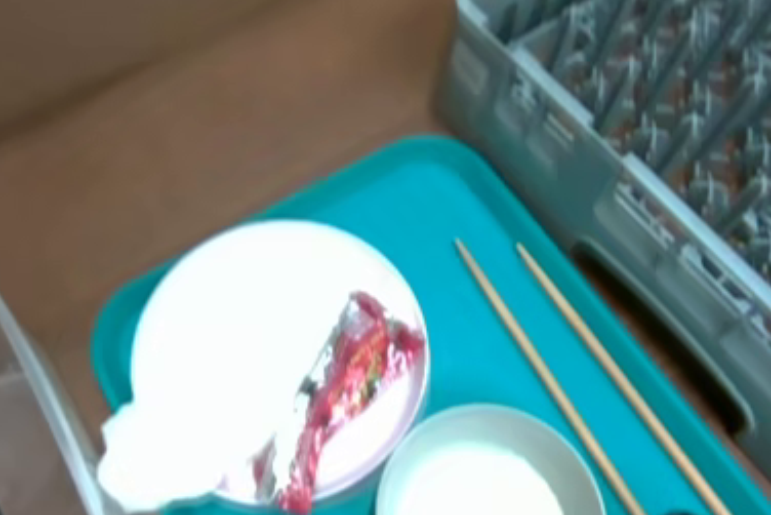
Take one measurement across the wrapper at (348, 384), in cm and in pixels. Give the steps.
Physical size ≈ 12.8 cm
Endpoints: (277, 504), (390, 316)
Size in pixels = √((390 - 277)² + (504 - 316)²) = 219 px
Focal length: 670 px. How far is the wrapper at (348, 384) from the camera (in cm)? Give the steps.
Depth = focal length · physical size / size in pixels = 670 · 12.8 / 219 = 39.2 cm
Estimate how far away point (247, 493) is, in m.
0.382
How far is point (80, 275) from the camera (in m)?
0.472
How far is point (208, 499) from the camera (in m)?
0.405
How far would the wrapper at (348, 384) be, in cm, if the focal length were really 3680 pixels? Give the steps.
Depth = focal length · physical size / size in pixels = 3680 · 12.8 / 219 = 215.1 cm
